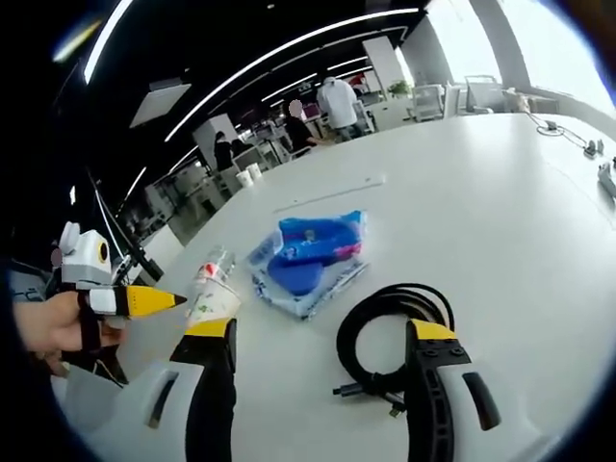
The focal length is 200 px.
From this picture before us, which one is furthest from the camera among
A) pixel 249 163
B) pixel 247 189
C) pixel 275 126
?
pixel 275 126

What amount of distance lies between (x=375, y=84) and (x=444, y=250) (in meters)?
5.91

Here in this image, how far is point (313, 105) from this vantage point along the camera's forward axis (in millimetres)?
2870

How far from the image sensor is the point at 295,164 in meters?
0.98

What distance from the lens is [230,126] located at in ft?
16.52

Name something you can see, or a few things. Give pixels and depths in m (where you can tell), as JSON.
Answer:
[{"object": "packet", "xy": [310, 252], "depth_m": 0.296}, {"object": "cable", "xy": [385, 332]}]

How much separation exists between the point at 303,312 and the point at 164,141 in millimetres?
6176

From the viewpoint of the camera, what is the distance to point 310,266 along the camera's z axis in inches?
11.33

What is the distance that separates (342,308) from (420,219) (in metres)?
0.18

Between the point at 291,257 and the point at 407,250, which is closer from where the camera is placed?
the point at 407,250

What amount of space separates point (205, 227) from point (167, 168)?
5418 millimetres

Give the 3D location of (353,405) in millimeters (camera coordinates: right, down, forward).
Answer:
(30, 149, 127)

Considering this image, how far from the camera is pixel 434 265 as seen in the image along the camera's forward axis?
0.21 m

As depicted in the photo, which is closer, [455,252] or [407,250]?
[455,252]

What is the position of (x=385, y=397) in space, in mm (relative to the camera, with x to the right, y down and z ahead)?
(53, 130, 115)

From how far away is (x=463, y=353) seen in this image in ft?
0.22

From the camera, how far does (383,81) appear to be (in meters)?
3.98

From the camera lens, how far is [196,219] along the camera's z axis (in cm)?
433.1
